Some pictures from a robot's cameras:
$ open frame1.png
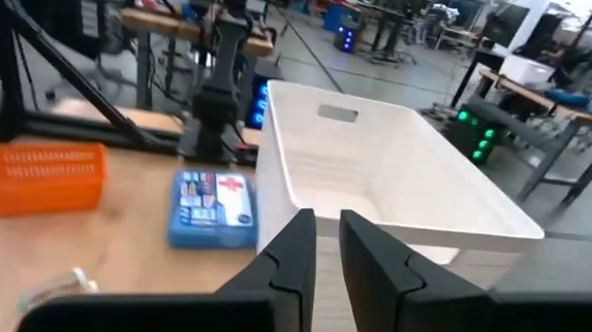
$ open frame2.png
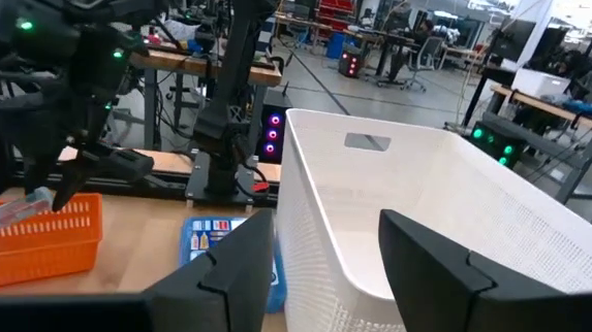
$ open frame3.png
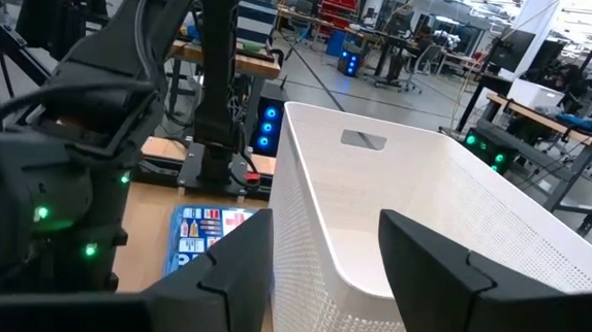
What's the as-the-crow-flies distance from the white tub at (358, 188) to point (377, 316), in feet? roughly 1.2 ft
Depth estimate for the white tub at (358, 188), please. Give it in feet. roughly 1.9 ft
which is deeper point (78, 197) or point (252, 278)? point (78, 197)
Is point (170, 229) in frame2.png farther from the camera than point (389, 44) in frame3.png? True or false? false
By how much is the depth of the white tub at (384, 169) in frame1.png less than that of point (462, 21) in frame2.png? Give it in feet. 15.0 ft
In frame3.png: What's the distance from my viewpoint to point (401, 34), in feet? roughly 17.7 ft
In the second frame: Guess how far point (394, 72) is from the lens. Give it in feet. roughly 17.3 ft
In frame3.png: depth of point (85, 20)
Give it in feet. roughly 5.5 ft
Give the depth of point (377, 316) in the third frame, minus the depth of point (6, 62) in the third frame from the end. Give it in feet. -1.2 ft
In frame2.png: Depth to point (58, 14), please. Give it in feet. roughly 0.9 ft
